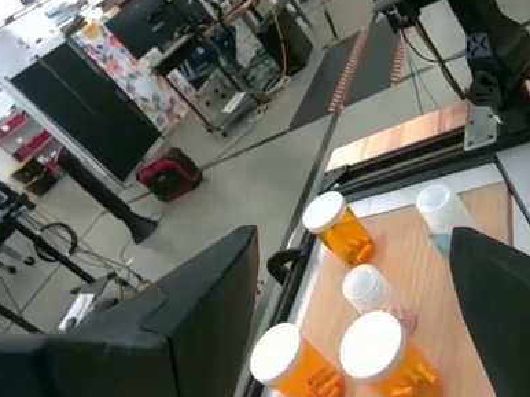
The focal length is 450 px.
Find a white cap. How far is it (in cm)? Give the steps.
Location: (374, 339)
Edge pixels: (346, 372), (398, 321)
Size in the image = sqrt((398 - 346)^2 + (372 - 321)^2) = 73 px
Real size: about 4.5 cm
Distance = focal length * real size / size in the image = 450 * 4.5 / 73 = 27.7 cm
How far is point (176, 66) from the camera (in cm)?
409.0
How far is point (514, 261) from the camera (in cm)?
8.3
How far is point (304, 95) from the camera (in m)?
3.797
